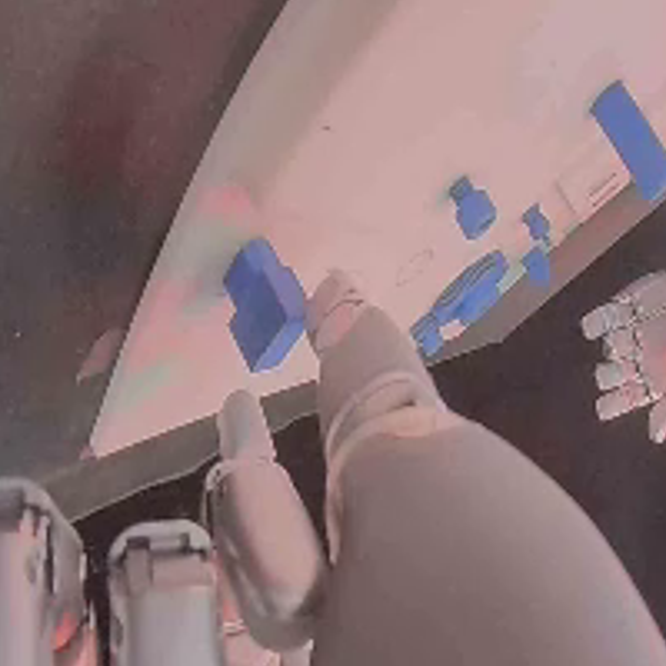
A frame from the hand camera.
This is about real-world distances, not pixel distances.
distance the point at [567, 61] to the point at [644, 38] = 2in
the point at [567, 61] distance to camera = 5in
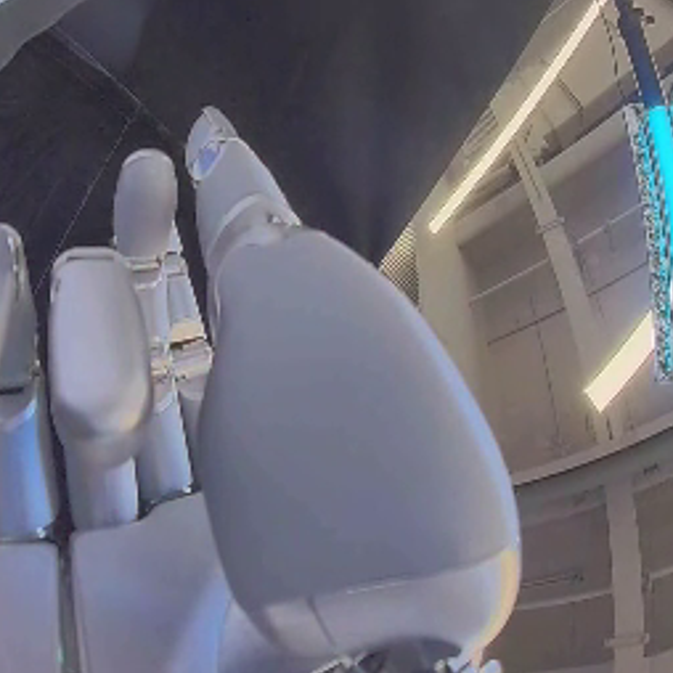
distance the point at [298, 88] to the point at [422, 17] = 19in
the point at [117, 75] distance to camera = 27in
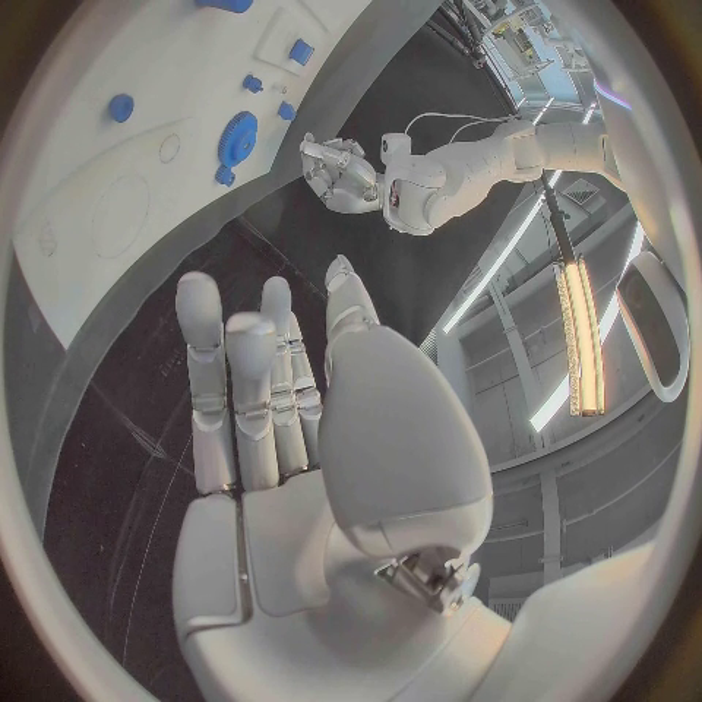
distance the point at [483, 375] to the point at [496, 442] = 33in
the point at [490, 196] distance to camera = 37in
